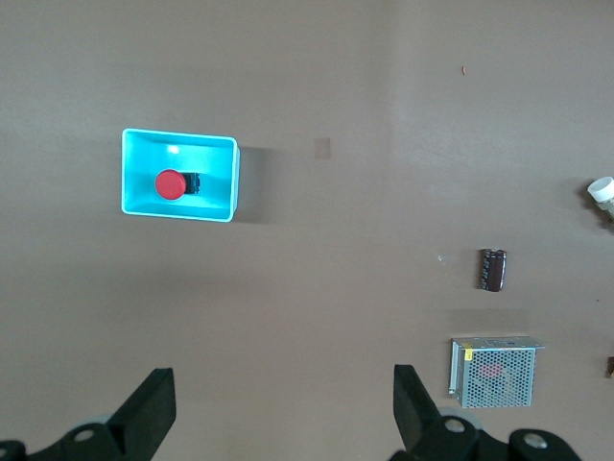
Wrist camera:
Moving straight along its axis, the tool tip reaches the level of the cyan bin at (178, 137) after 34.3 cm.
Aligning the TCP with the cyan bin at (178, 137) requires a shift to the left.
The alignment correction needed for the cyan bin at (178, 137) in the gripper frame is 16.4 cm to the left and 16.1 cm up.
